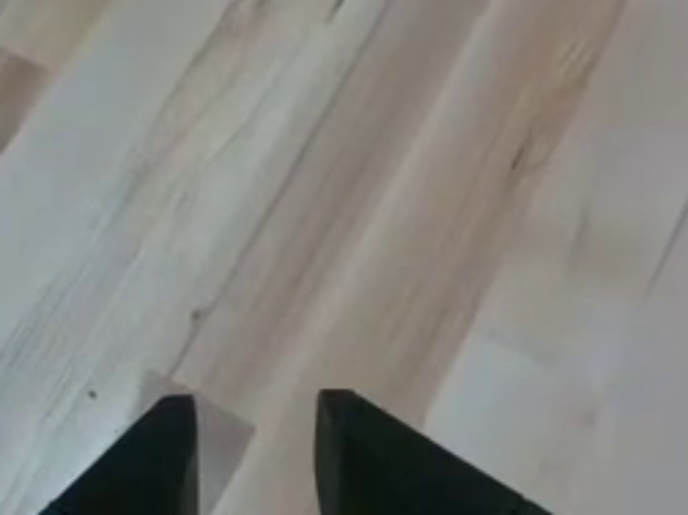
Give me the range from the camera to the point at (497, 119). [m]
0.327 meters
What depth would a depth sensor at the camera report for the point at (168, 425) (m)?
0.091 meters
distance camera the point at (587, 212)
[m]
0.314 meters
Measure the point at (168, 425) to the point at (497, 119), straight line. [m]
0.255 meters
Calculate the distance from the point at (601, 247) to the point at (47, 20). [m]
0.220 meters
camera to the point at (47, 20) distance pls
[m]
0.337 meters
Please tell me the depth of the point at (141, 58) as seen from the camera. [m]
0.332 meters
